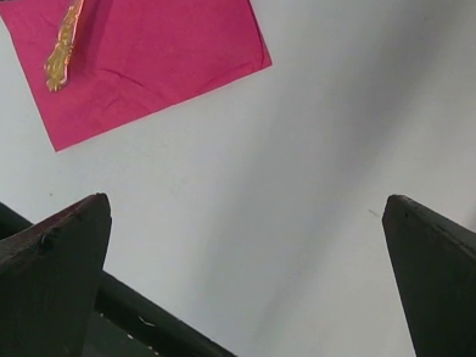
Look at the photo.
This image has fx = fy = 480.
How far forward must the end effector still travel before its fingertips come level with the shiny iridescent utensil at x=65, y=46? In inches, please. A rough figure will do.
Approximately 8 inches
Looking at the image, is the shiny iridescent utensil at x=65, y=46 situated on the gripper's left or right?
Left
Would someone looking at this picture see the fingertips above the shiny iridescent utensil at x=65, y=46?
No
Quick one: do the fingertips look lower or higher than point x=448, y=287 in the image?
Higher
